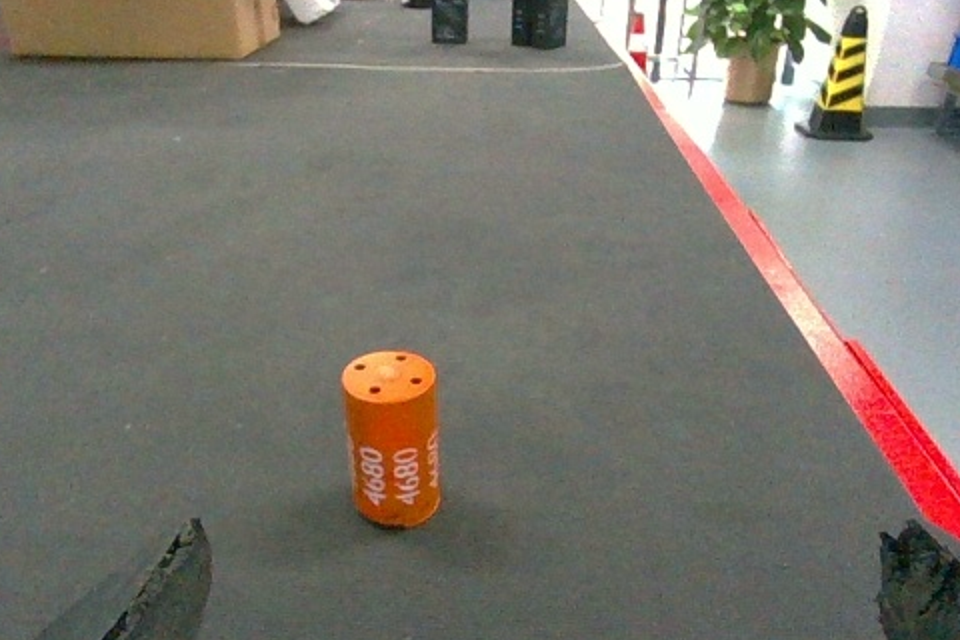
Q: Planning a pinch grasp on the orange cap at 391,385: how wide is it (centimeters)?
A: 4.1
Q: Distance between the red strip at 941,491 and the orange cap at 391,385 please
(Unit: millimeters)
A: 299
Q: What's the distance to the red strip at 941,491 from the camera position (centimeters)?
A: 42.2
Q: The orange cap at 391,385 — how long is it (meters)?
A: 0.085
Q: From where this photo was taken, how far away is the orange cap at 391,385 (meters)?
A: 0.368
